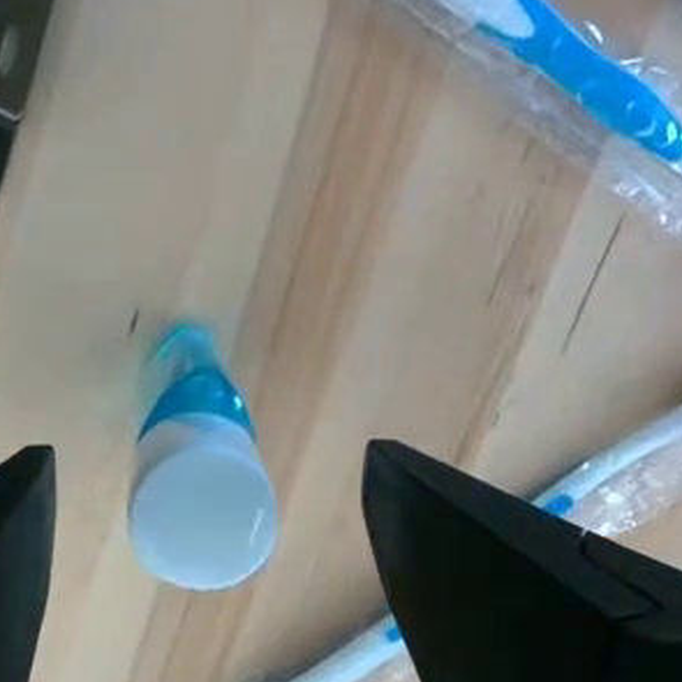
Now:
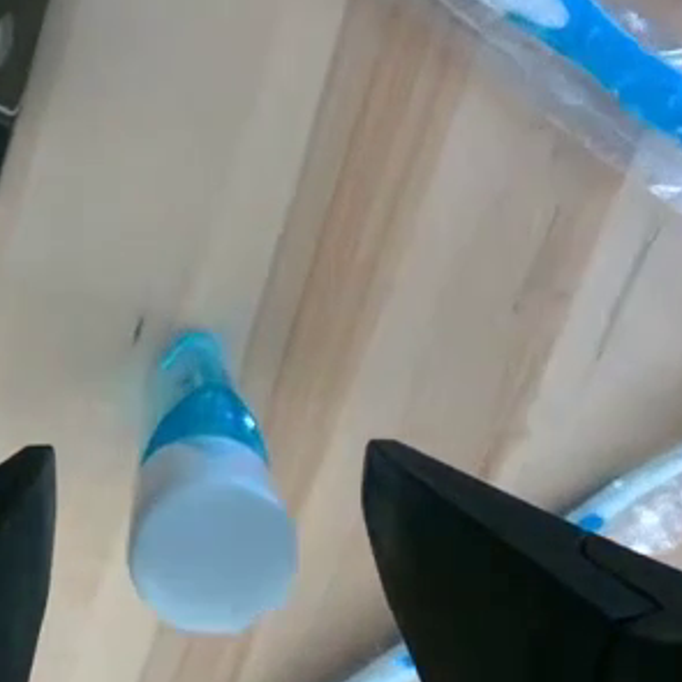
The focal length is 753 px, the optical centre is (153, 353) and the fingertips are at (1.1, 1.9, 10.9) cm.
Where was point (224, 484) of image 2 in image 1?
[215, 453]
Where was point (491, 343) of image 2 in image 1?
[465, 333]
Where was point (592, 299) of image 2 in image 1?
[561, 292]
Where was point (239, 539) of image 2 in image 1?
[229, 504]
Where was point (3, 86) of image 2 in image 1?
[8, 93]
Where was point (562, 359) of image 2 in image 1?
[533, 348]
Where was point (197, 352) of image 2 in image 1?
[190, 341]
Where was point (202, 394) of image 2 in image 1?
[193, 377]
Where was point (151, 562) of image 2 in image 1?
[148, 526]
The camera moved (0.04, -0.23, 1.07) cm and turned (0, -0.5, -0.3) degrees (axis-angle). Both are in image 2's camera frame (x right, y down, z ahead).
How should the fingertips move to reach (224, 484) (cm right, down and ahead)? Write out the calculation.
Same point in image 1: (215, 453)
Lens distortion: small
With the camera's turn undone = (215, 453) rotated by (0, 0.5, 0.3) degrees = (221, 453)
Disparity in y = 453 - 484 = -31 px
Pixels from centre = 453 - 353 = 100 px
Depth = (focal length * move down - pixels from centre * move ahead) / disparity = (753 * (-0.23) - 100 * 1.07) / (-31) = (-173.19 - 107) / (-31) = -280.19 / (-31) = 9.0 cm
Right of the camera = (x - centre x) * depth / focal length = (224 - 153) * 9.0 / 753 = 0.8 cm
Down from the camera = (y - centre y) * depth / focal length = (484 - 353) * 9.0 / 753 = 1.6 cm
Offset = (right, down, depth) - fingertips = (0.8, 1.6, 9.0) - (1.1, 1.9, 10.9) = (-0.3, -0.3, -1.9) cm
Between the fingers? yes
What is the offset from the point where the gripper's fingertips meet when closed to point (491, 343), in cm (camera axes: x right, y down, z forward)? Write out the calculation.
Same point in image 1: (465, 333)
Lens distortion: small
With the camera's turn undone = (465, 333) rotated by (0, 0.5, 0.3) degrees = (473, 335)
Disparity in x = 473 - 491 = -18 px
Pixels from centre = 473 - 153 = 320 px
Depth = (focal length * move right - pixels from centre * move ahead) / disparity = (753 * 0.04 - 320 * 1.07) / (-18) = (30.12 - 342.4) / (-18) = -312.28 / (-18) = 17.3 cm
Right of the camera = (x - centre x) * depth / focal length = (491 - 153) * 17.3 / 753 = 7.8 cm
Down from the camera = (y - centre y) * depth / focal length = (343 - 353) * 17.3 / 753 = -0.2 cm
Offset = (right, down, depth) - fingertips = (7.8, -0.2, 17.3) - (1.1, 1.9, 10.9) = (6.7, -2.1, 6.4) cm
Between the fingers? no
